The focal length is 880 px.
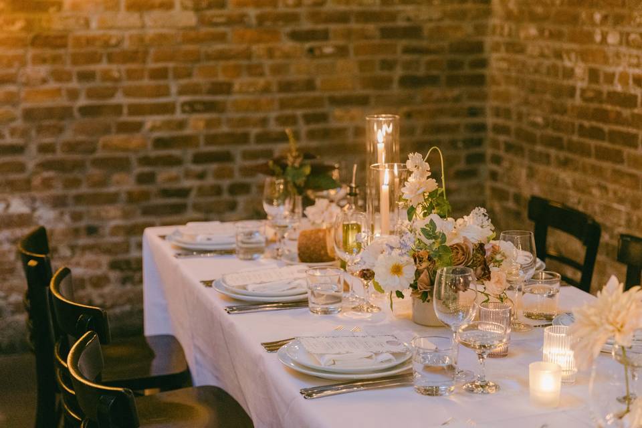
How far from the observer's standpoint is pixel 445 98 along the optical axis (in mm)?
4527

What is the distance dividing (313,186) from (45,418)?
3.78 feet

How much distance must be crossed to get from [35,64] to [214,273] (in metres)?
1.80

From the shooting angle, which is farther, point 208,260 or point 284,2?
point 284,2

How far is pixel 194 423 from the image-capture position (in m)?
2.30

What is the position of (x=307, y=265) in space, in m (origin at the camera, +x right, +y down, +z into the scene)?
(-0.04, 0.16, 2.71)

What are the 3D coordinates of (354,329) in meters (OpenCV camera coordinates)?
(0.08, 0.28, 2.12)

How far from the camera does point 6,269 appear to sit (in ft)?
13.3

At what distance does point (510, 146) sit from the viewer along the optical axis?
443cm

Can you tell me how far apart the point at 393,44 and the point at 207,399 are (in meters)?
2.49

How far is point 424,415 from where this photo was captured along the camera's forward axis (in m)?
1.62

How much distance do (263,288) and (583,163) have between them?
200 cm

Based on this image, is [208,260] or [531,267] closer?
[531,267]

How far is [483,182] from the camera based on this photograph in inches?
184

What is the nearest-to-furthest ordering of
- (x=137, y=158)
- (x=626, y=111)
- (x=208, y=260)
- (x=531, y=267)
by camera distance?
(x=531, y=267), (x=208, y=260), (x=626, y=111), (x=137, y=158)

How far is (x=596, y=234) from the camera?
2.81 m

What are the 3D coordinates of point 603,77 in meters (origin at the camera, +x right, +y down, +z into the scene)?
(1.17, -0.57, 3.65)

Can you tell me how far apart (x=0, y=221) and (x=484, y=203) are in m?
2.44

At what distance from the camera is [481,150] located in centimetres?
464

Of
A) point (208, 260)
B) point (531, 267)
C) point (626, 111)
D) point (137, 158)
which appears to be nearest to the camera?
point (531, 267)

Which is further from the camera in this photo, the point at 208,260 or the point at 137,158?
the point at 137,158

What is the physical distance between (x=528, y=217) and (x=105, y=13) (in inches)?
84.0

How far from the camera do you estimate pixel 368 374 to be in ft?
5.81
